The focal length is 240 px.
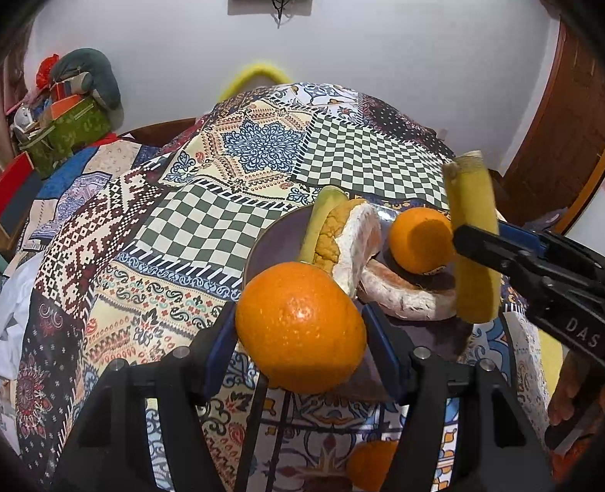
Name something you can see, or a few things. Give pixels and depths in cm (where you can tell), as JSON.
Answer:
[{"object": "pomelo wedge", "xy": [341, 236], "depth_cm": 14.8}, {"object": "peeled pale segment", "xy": [402, 293], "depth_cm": 15.7}, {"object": "dark round plate", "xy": [263, 247], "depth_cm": 19.2}, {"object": "patchwork cloth", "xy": [167, 236], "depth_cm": 19.1}, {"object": "smaller orange", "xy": [374, 473]}]

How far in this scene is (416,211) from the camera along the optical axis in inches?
7.45

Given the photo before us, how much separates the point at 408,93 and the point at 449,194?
4.740 ft

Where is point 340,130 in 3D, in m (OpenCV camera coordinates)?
(0.066, -0.203, 0.378)

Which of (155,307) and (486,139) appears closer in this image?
(155,307)

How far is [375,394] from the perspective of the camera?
119mm

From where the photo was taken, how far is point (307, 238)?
0.176 meters

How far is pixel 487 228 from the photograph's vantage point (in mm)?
107

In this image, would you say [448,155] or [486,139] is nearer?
[448,155]

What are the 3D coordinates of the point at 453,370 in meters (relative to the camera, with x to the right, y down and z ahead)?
(0.054, 0.045, 0.064)

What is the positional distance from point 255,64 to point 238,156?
1063mm

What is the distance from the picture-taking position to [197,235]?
20.5 centimetres

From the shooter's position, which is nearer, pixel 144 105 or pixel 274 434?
pixel 274 434

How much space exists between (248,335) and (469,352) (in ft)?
0.579

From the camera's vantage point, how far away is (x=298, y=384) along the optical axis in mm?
84

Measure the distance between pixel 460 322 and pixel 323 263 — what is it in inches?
5.00

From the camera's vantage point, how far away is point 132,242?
17.4 cm

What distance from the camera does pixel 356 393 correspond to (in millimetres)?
120
